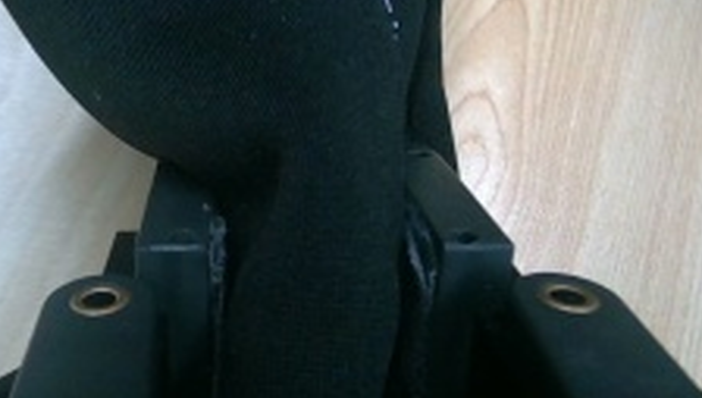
> How far does the glove at (239, 64) lie from the point of view of this shot?
A: 6 centimeters
B: 9 centimeters
C: 4 centimeters
B
> The surface at (83, 377) — depth?
A: 6 centimeters
B: 10 centimeters
C: 2 centimeters
D: 4 centimeters
A
> Camera-to-surface at (170, 126) range?
A: 9 centimeters
B: 16 centimeters
C: 5 centimeters
A
